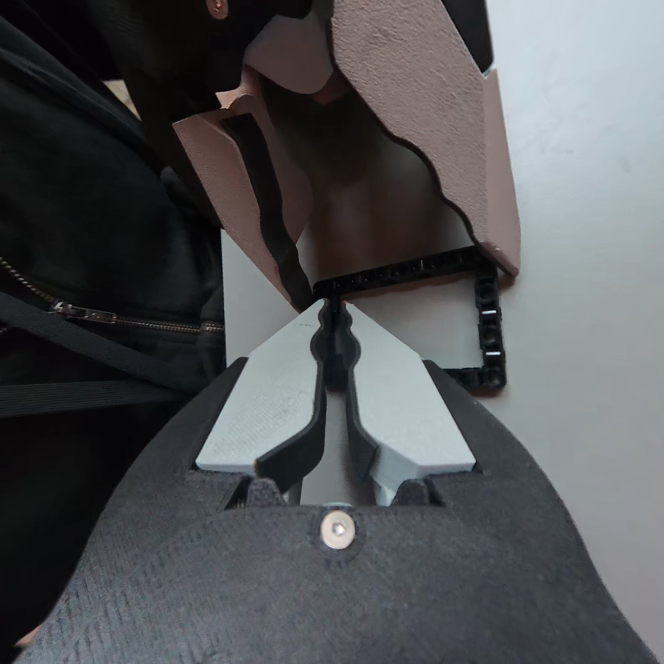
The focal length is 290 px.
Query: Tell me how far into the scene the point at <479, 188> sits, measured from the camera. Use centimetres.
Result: 8.5
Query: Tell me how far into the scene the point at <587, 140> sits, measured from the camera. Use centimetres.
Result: 9.9
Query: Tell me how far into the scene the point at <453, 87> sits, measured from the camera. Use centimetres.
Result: 7.3
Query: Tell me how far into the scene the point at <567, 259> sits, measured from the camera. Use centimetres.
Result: 10.2
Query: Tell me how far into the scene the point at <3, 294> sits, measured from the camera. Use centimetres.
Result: 15.2
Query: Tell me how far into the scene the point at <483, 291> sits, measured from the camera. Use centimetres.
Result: 11.2
